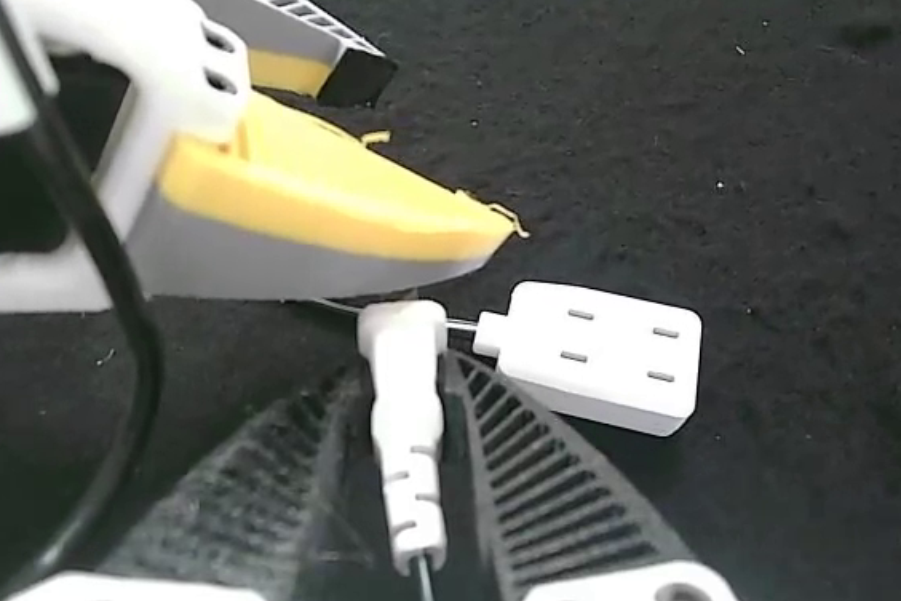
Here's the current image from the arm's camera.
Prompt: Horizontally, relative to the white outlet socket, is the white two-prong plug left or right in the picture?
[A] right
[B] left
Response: [B] left

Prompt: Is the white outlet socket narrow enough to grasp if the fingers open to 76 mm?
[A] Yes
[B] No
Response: [A] Yes

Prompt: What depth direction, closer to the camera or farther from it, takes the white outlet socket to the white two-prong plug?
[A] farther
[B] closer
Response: [B] closer

